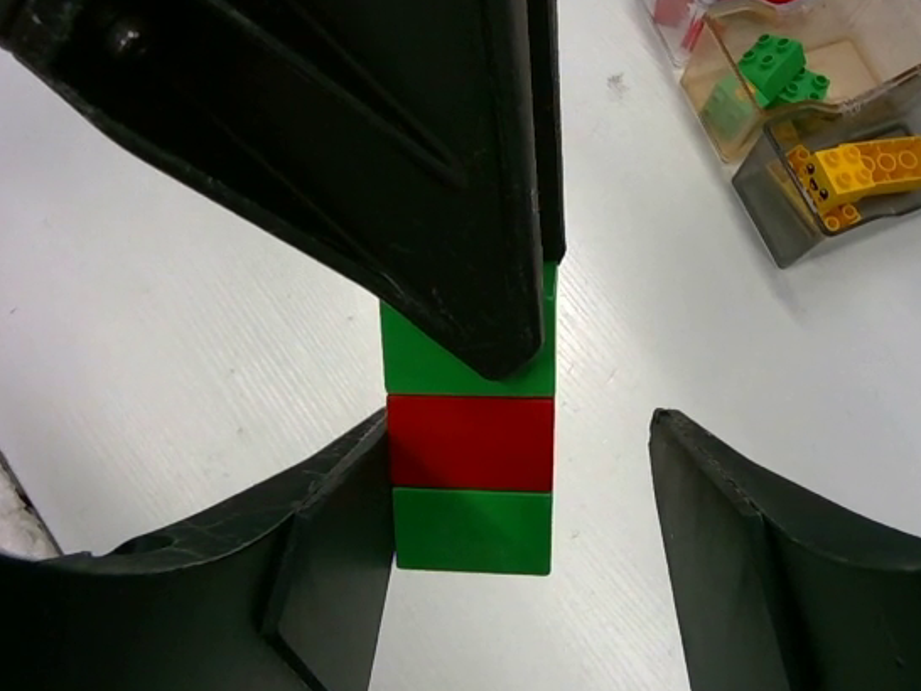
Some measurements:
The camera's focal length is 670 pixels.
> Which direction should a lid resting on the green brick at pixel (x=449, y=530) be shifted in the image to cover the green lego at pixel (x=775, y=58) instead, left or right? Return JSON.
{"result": "right"}
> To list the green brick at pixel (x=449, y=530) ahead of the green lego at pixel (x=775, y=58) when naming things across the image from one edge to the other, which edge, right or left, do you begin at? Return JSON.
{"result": "left"}
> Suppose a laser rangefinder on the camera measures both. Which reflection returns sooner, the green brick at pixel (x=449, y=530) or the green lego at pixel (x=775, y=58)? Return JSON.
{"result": "the green brick"}
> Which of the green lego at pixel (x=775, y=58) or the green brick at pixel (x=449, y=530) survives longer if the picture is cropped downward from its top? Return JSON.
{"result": "the green brick"}
